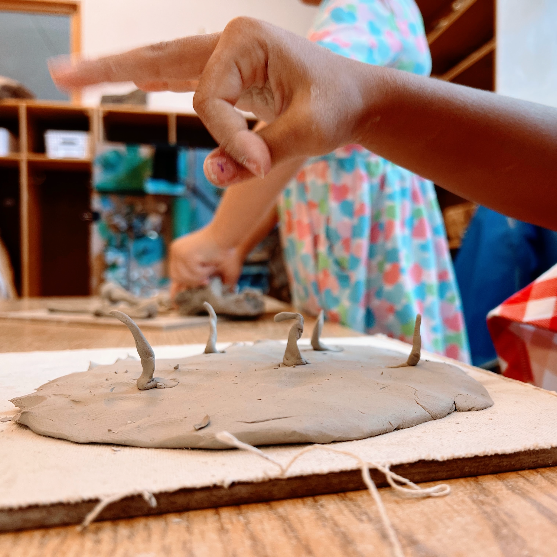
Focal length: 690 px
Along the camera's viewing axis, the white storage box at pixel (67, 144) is 295.1 cm out.
